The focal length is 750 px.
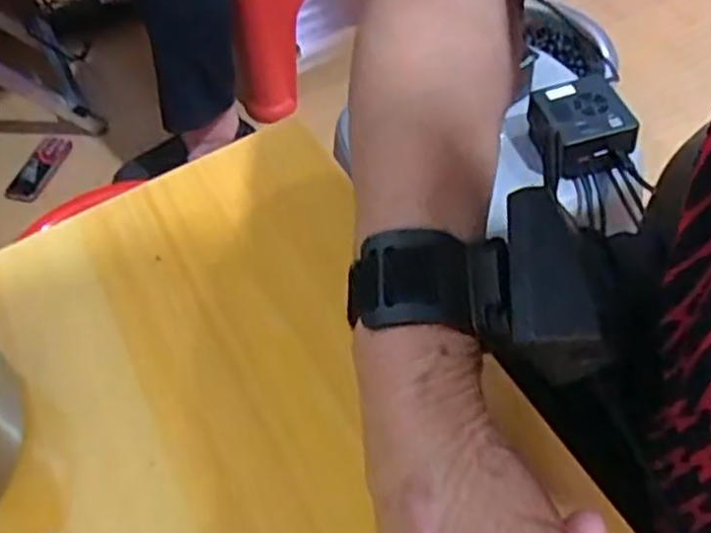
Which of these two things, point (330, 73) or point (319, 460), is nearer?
point (319, 460)

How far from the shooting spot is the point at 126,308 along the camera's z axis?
1.347 feet

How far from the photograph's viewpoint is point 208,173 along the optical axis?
464 millimetres

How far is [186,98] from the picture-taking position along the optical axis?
3.293 ft

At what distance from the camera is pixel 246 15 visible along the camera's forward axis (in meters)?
1.077

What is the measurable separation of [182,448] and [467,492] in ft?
0.530

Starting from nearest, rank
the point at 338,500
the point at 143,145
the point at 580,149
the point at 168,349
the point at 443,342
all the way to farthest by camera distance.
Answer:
the point at 443,342
the point at 338,500
the point at 168,349
the point at 580,149
the point at 143,145

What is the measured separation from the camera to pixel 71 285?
41.8 centimetres

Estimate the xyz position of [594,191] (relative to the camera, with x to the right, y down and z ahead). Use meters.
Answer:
(0.218, -0.070, 0.691)

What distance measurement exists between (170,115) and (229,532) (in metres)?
0.780

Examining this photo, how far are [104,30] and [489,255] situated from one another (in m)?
1.314

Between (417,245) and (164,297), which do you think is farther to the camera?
(164,297)

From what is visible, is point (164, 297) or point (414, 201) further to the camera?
point (164, 297)

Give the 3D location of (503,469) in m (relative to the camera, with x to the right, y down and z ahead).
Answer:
(0.048, 0.065, 0.253)

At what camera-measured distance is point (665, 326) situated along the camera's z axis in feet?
1.198

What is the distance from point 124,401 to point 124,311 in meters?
0.054

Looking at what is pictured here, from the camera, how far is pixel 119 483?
0.353m

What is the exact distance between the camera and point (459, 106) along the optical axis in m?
0.293

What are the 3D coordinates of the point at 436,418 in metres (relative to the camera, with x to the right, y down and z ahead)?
(0.026, 0.050, 0.256)

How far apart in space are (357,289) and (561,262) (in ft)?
0.244

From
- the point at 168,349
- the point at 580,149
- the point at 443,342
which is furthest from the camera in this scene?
the point at 580,149

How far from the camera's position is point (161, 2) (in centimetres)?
85.7

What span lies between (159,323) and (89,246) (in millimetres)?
73
